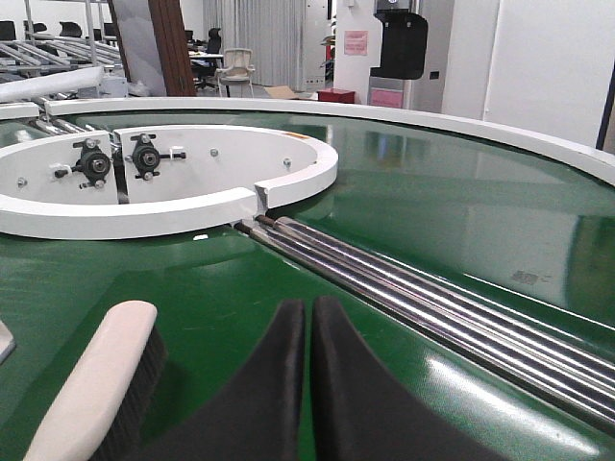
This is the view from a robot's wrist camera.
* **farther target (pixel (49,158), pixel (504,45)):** pixel (504,45)
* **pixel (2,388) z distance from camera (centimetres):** 35.3
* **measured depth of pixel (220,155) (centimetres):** 114.1
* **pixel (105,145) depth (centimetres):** 102.8
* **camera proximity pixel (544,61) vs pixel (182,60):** pixel (182,60)
